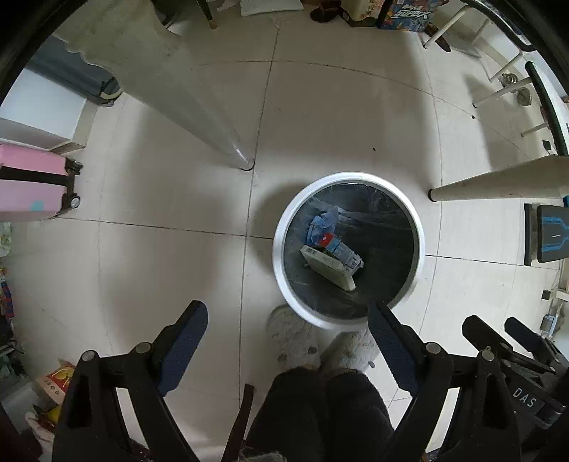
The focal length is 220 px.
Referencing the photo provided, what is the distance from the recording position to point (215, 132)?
0.286 meters

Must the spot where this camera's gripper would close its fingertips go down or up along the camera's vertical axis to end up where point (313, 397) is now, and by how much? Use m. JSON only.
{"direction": "down", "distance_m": 0.307}

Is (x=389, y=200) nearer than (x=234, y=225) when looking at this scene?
Yes

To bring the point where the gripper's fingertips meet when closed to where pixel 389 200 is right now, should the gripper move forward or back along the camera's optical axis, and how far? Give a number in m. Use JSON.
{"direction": "forward", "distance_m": 0.191}

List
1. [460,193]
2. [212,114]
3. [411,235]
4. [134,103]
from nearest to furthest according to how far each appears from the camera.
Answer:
[212,114]
[411,235]
[460,193]
[134,103]

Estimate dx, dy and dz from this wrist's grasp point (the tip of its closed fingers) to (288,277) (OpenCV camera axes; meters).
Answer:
(0.004, 0.022, 0.213)

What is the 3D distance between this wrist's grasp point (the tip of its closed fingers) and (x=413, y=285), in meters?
0.276

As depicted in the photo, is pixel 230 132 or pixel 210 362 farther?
pixel 210 362

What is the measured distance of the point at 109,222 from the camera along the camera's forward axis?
1.880 ft

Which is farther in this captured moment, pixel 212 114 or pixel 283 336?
pixel 283 336

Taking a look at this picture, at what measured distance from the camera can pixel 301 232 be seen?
0.461 metres

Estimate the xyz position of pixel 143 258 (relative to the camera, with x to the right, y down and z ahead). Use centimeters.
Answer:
(-44.9, 5.5, 57.8)

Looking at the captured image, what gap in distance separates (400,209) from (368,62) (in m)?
0.605

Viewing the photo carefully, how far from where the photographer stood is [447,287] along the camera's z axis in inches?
22.47

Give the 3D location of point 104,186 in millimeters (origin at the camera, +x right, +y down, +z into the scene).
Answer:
(-657, -198, 563)

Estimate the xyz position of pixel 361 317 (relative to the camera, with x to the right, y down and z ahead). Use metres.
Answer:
(0.125, 0.126, 0.333)

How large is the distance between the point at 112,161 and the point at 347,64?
2.888 ft

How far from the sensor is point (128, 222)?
0.571 meters

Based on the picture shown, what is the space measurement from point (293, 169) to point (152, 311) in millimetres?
623

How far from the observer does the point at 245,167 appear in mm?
532

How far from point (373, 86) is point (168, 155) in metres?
0.680

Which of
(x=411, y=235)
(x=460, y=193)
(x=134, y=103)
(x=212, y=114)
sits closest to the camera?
(x=212, y=114)

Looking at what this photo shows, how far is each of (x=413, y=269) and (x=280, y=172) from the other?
1.316 ft

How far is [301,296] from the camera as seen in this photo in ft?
1.157

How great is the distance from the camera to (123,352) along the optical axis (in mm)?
613

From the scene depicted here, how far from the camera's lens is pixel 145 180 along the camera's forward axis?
56.0 centimetres

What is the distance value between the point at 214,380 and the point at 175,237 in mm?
500
